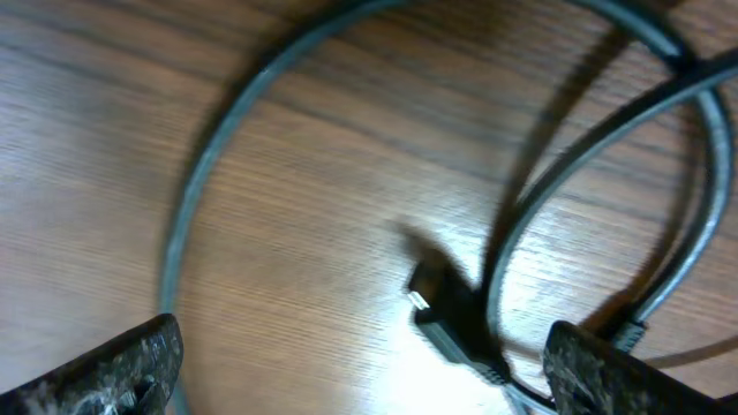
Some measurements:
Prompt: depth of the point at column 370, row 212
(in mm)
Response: Approx. 114mm.

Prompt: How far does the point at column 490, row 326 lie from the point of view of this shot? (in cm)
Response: Approx. 13cm.

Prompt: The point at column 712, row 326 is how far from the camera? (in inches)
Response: Approx. 5in.

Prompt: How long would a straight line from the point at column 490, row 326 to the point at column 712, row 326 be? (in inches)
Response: Approx. 3in.

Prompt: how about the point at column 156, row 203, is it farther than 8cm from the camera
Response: Yes.

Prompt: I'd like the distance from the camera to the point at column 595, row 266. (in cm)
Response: Approx. 12cm.

